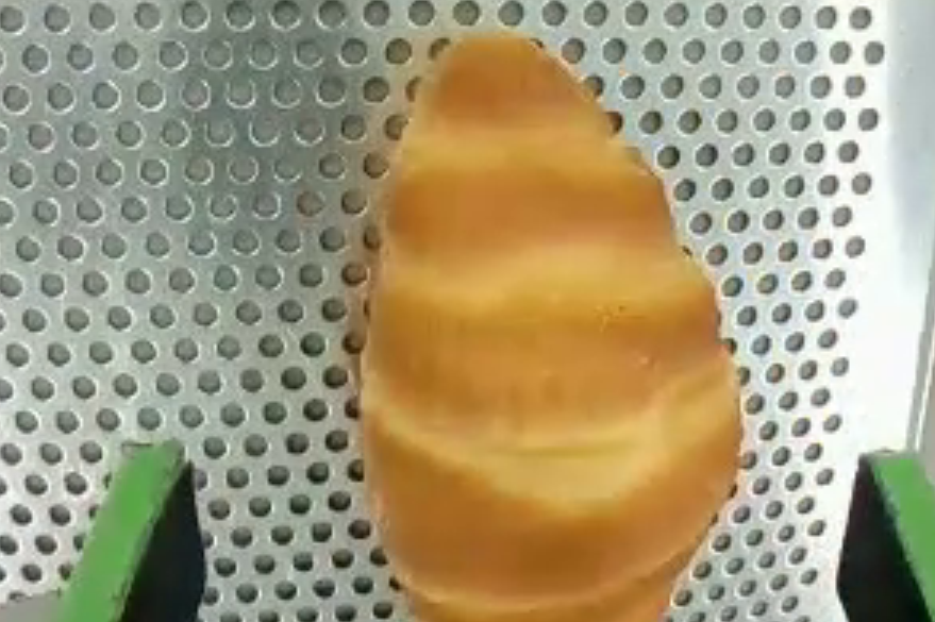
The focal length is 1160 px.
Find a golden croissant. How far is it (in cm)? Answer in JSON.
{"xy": [550, 374], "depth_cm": 17.8}
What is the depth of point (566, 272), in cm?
18.0
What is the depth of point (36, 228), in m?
0.20
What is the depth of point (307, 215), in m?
0.21
